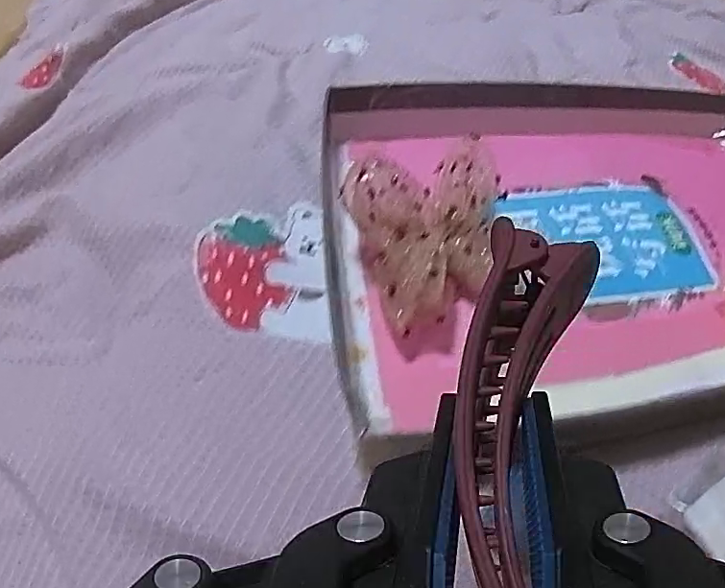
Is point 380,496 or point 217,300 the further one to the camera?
point 217,300

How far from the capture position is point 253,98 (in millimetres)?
374

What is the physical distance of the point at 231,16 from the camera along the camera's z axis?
1.510 ft

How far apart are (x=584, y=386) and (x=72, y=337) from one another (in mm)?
239

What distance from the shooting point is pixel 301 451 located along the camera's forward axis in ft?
0.744

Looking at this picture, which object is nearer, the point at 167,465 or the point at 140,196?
the point at 167,465

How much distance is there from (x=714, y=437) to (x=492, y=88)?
24.2 cm

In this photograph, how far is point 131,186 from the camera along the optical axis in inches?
12.44

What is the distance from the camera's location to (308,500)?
0.212 m

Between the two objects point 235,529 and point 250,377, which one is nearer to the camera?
point 235,529

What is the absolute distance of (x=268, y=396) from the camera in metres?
0.243

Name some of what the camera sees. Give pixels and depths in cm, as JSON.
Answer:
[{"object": "dotted bow", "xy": [425, 226], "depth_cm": 27.2}, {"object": "purple blanket", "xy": [58, 335], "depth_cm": 26.3}, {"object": "dark red hair clip", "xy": [503, 399], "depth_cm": 10.0}]

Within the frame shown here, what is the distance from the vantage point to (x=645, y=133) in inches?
14.56

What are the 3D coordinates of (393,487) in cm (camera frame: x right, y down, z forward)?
(0.4, 3.1, 9.2)

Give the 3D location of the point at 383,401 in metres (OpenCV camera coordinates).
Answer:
(0.008, 0.044, 0.241)

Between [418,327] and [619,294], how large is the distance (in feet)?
0.341

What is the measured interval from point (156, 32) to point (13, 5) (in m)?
0.333

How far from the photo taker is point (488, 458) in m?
0.095
